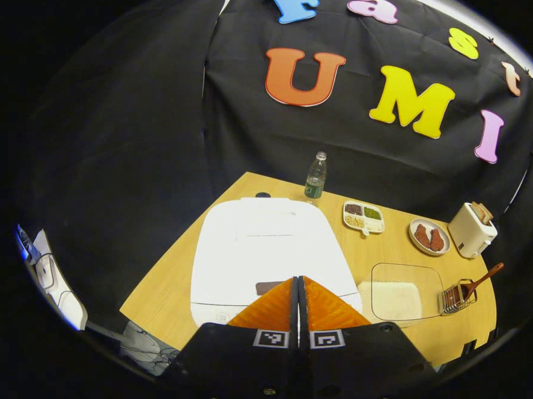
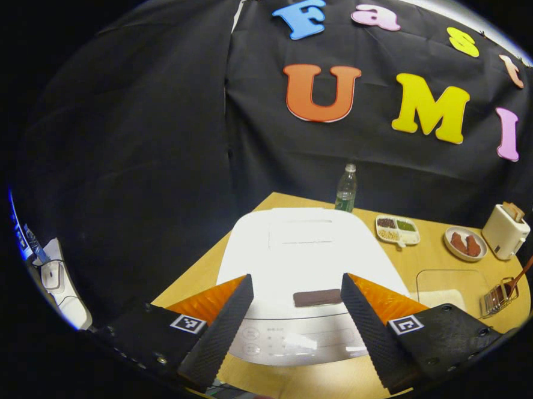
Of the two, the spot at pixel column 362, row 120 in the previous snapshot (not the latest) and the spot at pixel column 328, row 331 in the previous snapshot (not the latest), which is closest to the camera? The spot at pixel column 328, row 331 in the previous snapshot (not the latest) is nearer.
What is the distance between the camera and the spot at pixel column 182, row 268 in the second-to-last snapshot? The depth is 37 cm.
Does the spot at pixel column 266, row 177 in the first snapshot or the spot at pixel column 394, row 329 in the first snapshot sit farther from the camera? The spot at pixel column 266, row 177 in the first snapshot is farther.
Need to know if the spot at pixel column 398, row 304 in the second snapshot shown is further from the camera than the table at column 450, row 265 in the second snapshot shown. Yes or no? No
